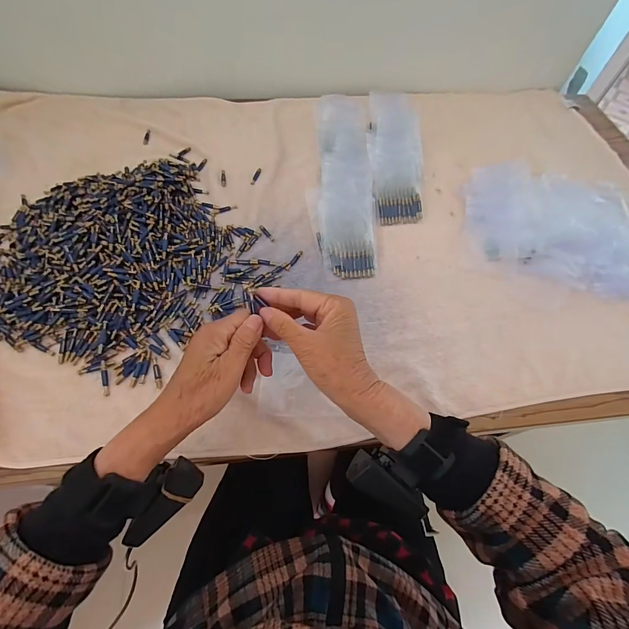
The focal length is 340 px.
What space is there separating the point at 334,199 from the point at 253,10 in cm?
39.8

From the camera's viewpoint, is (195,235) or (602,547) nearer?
(602,547)

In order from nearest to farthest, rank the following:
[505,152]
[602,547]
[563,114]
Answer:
[602,547] < [505,152] < [563,114]

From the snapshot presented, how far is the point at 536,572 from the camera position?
248 millimetres

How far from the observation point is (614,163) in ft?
2.029

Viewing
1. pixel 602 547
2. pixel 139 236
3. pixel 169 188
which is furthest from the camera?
pixel 169 188

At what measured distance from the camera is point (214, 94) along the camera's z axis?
655 millimetres

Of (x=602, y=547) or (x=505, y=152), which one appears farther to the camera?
(x=505, y=152)

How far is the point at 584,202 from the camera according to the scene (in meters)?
0.540

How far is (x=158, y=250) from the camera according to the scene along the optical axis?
471mm

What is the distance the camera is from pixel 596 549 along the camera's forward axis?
9.62 inches

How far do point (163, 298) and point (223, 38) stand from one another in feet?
1.628

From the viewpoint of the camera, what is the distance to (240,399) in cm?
39.2

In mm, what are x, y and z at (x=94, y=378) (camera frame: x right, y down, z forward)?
(-252, 74, 389)

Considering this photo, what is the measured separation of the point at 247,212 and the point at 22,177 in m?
0.371

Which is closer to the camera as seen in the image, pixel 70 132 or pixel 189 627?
pixel 189 627

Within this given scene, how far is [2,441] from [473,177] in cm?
72.1

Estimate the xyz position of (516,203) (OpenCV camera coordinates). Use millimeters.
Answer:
(318, -175, 535)

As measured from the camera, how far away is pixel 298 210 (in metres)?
0.536

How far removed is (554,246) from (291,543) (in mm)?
540

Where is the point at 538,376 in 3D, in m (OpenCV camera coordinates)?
(0.274, 0.075, 0.413)

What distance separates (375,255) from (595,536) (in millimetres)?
372

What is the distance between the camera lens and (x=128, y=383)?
0.391 m
